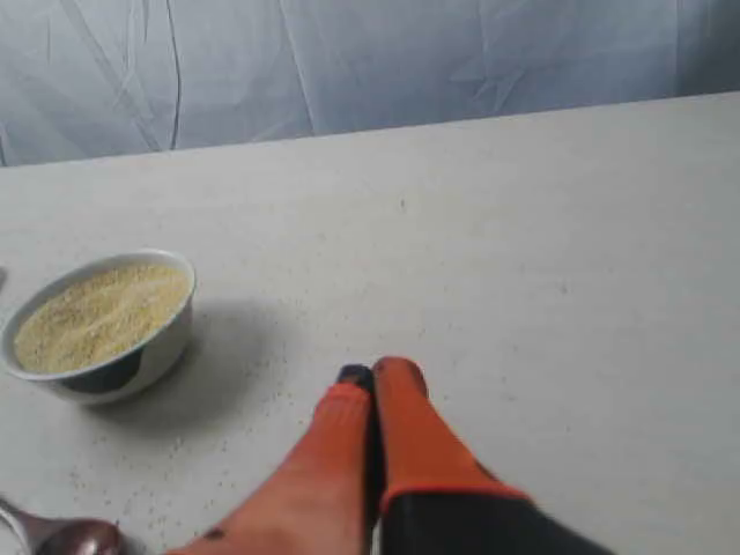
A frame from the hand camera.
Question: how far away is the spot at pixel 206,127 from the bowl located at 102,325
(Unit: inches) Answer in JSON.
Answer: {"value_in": 21.4}

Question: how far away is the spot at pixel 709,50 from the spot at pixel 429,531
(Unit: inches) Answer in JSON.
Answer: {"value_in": 32.0}

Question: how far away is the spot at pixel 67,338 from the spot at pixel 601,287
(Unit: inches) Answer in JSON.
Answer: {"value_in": 14.5}

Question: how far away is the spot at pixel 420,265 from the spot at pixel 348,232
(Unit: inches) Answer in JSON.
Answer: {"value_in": 3.5}

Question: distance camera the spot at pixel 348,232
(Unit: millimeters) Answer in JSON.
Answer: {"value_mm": 520}

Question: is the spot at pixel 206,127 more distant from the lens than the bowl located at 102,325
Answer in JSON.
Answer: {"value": true}

